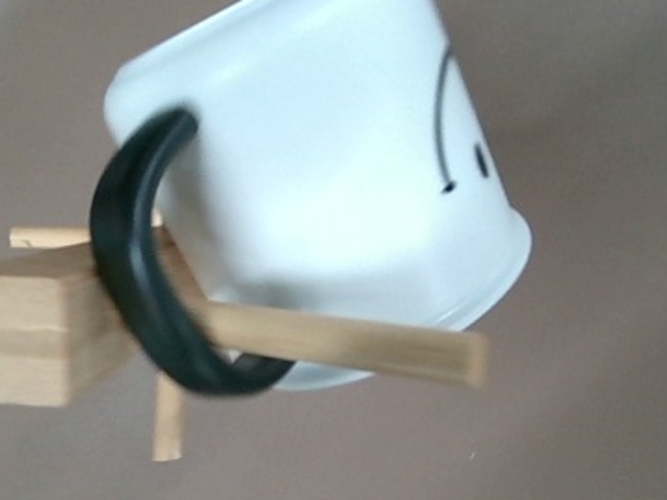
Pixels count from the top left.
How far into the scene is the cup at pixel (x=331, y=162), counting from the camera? 16.7 centimeters
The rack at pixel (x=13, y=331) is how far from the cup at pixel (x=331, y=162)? 7.8 centimeters
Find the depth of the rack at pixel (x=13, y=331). 12.8 centimeters
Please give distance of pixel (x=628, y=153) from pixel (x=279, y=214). 34.2 centimeters
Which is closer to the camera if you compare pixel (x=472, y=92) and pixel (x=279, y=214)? Pixel (x=279, y=214)
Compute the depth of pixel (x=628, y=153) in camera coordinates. 44.9 centimeters
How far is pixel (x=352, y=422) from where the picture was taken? 47.6 centimeters
